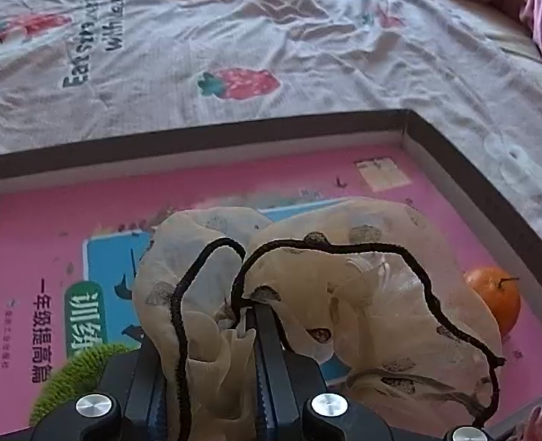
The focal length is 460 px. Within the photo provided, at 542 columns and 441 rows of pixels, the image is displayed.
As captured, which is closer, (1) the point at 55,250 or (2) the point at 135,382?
(2) the point at 135,382

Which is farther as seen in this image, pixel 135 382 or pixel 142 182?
pixel 142 182

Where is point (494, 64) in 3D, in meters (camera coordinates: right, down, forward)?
(0.271, -0.178, 0.474)

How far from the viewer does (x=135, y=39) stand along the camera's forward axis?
430 millimetres

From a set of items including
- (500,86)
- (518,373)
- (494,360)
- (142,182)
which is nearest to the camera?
(494,360)

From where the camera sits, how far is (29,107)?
12.92 inches

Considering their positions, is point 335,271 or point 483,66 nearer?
point 335,271

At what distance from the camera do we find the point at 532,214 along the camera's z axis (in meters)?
0.301

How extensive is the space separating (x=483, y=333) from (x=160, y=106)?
30.5 centimetres

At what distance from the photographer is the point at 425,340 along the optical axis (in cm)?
10.9

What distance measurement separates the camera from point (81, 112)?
1.097 feet

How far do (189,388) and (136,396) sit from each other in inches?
0.55

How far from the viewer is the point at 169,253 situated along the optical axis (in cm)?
10.8

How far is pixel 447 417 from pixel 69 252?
0.666 ft

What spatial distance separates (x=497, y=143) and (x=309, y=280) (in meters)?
0.322

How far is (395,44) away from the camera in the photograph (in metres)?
0.494

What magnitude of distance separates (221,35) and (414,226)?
1.337 ft

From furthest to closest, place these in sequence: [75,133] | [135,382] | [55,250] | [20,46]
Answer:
1. [20,46]
2. [75,133]
3. [55,250]
4. [135,382]

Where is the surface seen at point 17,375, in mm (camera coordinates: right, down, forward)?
(-111, 71, 173)

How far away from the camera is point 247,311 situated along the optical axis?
0.108 meters

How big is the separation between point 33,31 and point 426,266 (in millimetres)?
483

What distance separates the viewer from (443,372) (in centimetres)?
10.6

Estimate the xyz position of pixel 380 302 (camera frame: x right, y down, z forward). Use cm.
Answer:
(2.8, 2.1, 11.2)
